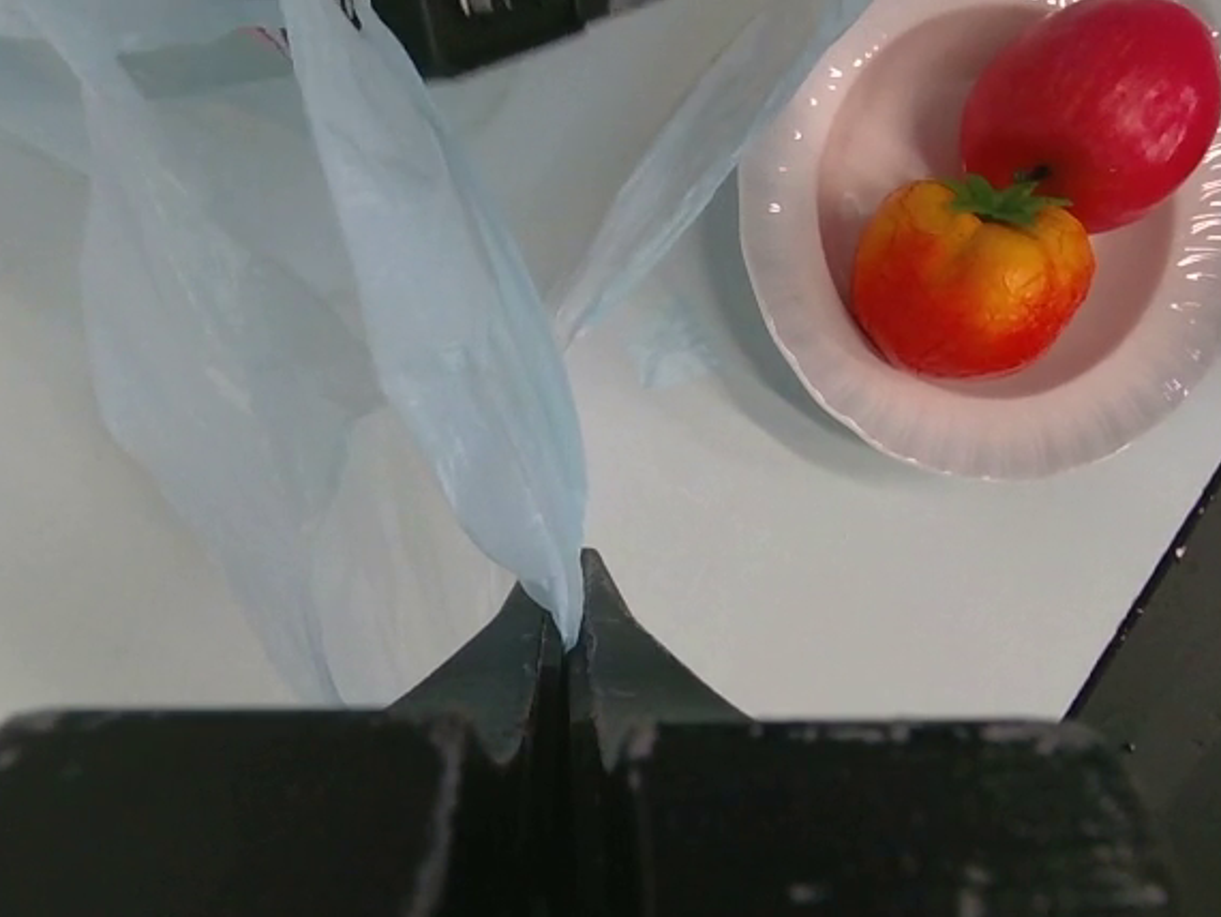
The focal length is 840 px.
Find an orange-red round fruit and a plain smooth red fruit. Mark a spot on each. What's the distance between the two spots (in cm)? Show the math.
Orange-red round fruit: pixel (969, 279), depth ≈ 26.5 cm
Plain smooth red fruit: pixel (1093, 82), depth ≈ 26.6 cm
Offset in the image plane ≈ 7.6 cm
Depth offset = 26.6 - 26.5 = 0.1 cm
Straight-line distance = sqrt(offset in the image plane^2 + depth offset^2) = sqrt(7.6^2 + 0.1^2) = 7.6 cm
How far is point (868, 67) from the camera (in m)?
0.310
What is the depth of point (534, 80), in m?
0.317
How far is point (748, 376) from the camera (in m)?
0.339
